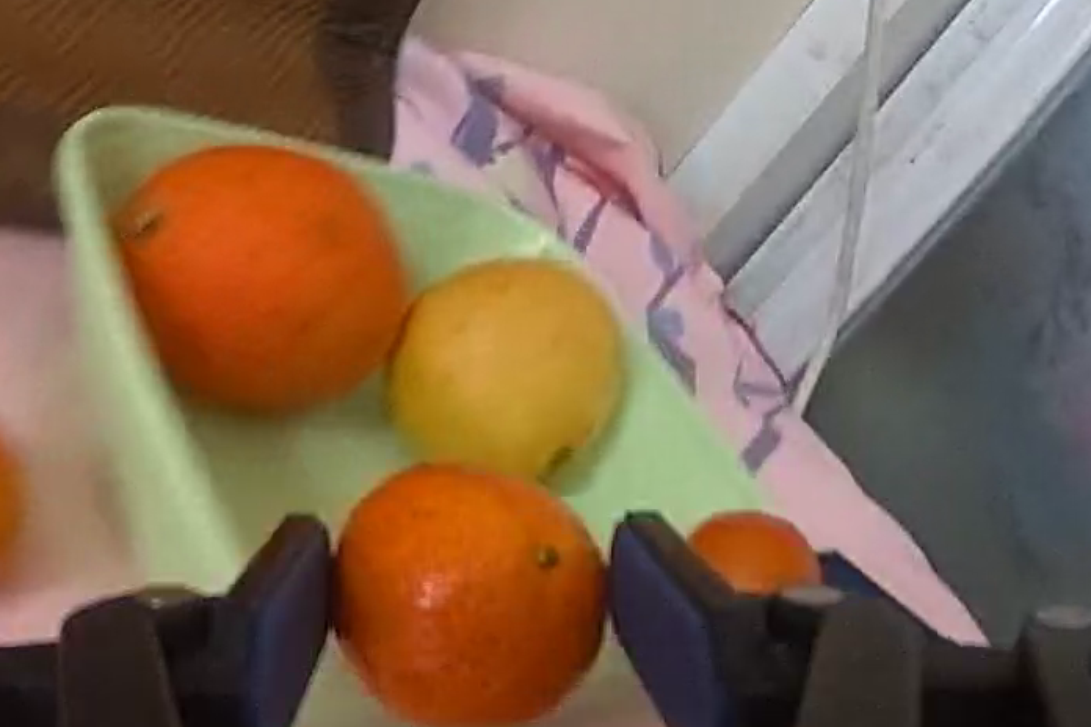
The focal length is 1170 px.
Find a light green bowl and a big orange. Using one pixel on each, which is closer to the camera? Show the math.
Light green bowl: at (682, 477), depth ≈ 31.8 cm
Big orange: at (265, 264), depth ≈ 25.6 cm
Comparison: 25.6 < 31.8
Answer: big orange
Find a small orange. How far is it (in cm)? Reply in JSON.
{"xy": [474, 589], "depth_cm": 12.5}
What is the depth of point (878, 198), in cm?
56.3
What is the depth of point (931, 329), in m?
0.56
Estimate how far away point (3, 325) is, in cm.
26.8
